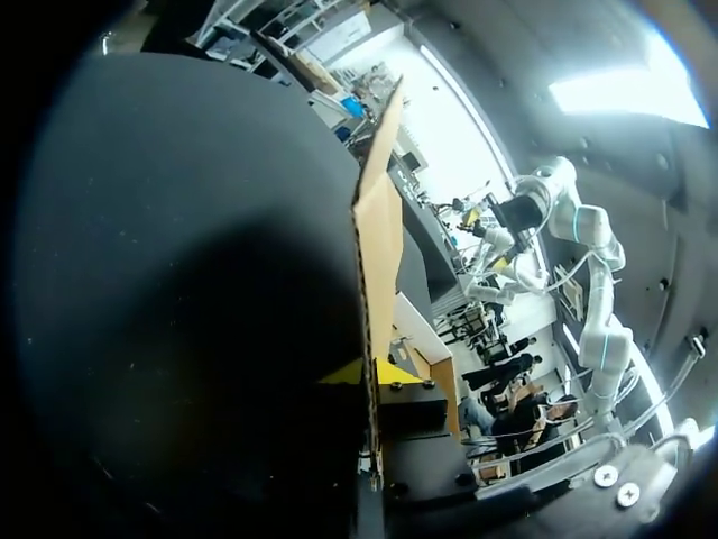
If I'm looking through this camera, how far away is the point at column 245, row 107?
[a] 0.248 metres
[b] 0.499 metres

[a] 0.248 metres

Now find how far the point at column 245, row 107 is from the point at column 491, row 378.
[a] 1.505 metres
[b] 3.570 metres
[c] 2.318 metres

[b] 3.570 metres

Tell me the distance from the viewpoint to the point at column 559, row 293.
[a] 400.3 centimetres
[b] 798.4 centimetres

[a] 400.3 centimetres

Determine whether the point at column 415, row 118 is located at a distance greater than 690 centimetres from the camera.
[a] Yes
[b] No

[b] No

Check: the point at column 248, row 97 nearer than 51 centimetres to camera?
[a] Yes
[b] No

[a] Yes

